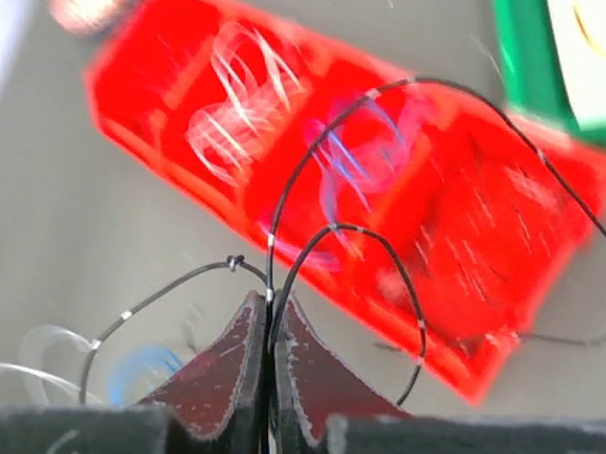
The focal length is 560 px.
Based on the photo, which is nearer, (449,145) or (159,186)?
(449,145)

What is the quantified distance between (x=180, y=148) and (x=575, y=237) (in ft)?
1.18

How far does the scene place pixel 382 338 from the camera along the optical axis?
45.7 centimetres

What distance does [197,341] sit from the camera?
520 mm

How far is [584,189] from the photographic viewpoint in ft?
1.27

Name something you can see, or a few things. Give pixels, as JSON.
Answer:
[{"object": "thin black wire", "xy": [427, 80]}]

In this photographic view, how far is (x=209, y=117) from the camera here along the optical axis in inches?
21.63

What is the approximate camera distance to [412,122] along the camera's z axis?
47.2 centimetres

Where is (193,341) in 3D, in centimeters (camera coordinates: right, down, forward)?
(-10.3, 10.7, 52.1)

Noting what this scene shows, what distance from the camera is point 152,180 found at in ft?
1.99

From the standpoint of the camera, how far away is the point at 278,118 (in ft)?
1.54

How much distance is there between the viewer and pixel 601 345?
1.306 feet

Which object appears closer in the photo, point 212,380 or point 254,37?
point 212,380

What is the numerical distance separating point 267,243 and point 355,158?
0.377ft

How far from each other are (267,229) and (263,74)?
0.17m

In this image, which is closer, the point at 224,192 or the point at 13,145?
the point at 224,192

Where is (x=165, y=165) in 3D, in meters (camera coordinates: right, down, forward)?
(-0.135, -0.061, 0.543)

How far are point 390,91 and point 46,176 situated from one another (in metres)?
0.45
